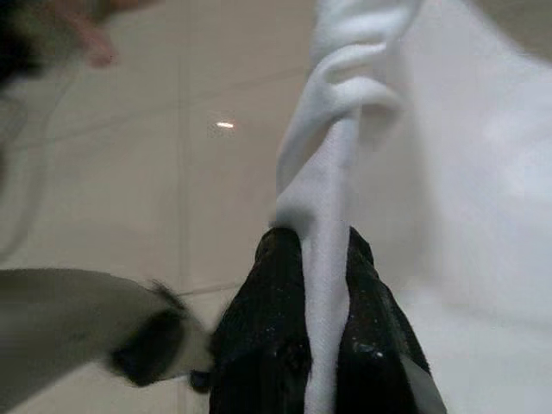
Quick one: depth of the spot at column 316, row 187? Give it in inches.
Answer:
2.8 inches
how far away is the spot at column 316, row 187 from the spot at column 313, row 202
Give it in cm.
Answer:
0.3 centimetres
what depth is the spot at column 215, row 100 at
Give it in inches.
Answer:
37.0 inches
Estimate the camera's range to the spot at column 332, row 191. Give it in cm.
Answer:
6.8 centimetres
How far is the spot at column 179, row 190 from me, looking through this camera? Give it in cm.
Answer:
86.5 centimetres
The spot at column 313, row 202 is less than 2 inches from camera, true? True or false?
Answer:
false
